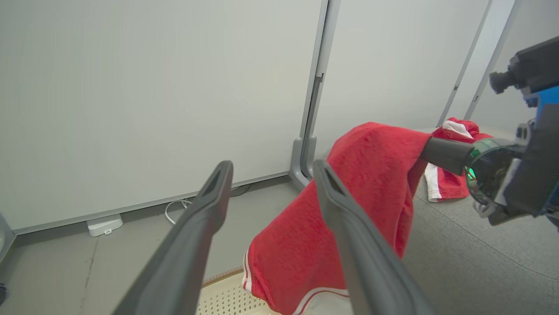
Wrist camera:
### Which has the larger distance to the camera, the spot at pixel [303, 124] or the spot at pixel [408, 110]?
Between the spot at pixel [408, 110] and the spot at pixel [303, 124], the one that lies farther from the camera is the spot at pixel [408, 110].

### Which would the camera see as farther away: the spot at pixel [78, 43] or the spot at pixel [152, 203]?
Of the spot at pixel [78, 43] and the spot at pixel [152, 203], the camera is farther from the spot at pixel [152, 203].

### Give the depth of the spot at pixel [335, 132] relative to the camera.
The spot at pixel [335, 132] lies at roughly 39.0 in from the camera.

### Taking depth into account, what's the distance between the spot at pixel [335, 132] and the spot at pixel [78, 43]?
The spot at pixel [335, 132] and the spot at pixel [78, 43] sit about 35.7 in from each other.

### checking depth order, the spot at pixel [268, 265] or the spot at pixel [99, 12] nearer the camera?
When the spot at pixel [268, 265] and the spot at pixel [99, 12] are compared by distance to the camera, the closer is the spot at pixel [268, 265].

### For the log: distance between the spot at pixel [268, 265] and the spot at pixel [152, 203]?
The distance of the spot at pixel [268, 265] from the spot at pixel [152, 203] is about 24.0 in.

